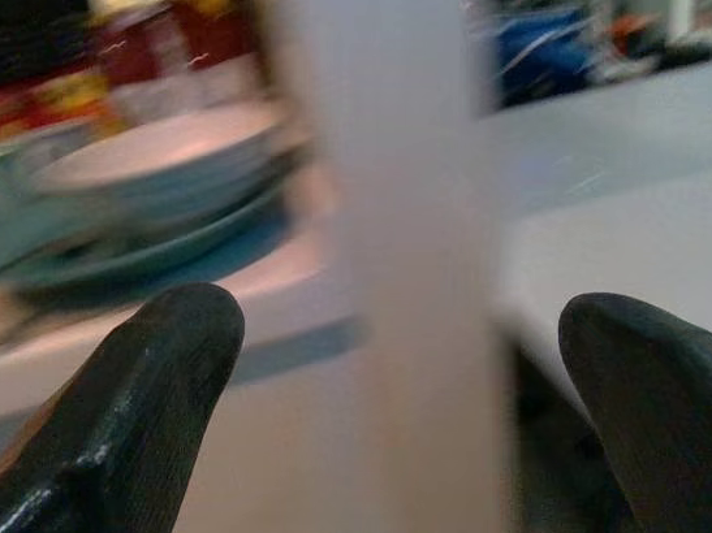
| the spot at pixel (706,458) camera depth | 6 centimeters |
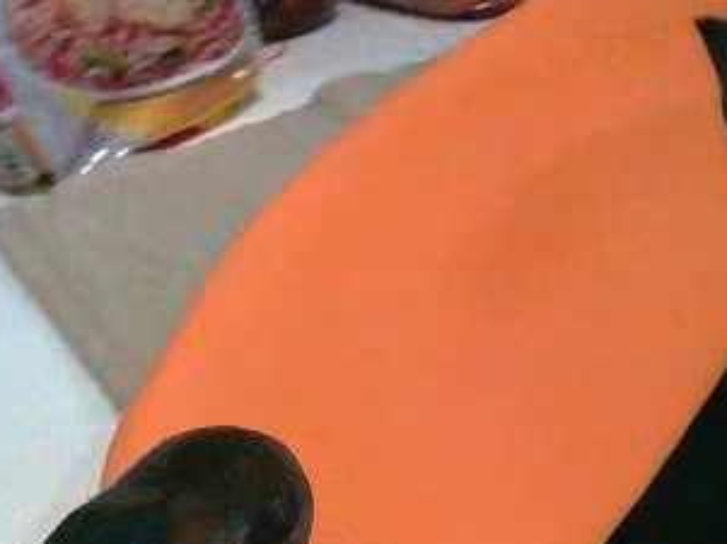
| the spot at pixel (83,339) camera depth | 21 centimeters |
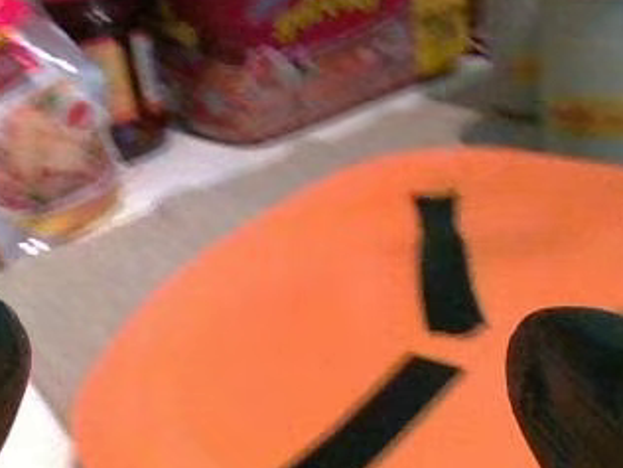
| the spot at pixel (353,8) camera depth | 45 centimeters |
